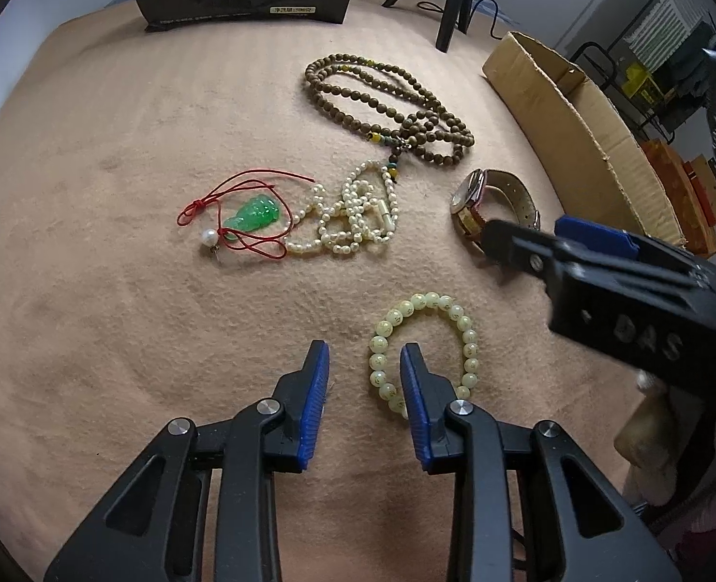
Comparing point (175, 72) and point (122, 182), the more distant object is point (175, 72).
The camera sees the wristwatch seen at (477, 202) at a depth of 5.9 inches.
As far as I can tell, point (411, 104) is 7.5 inches from the camera.
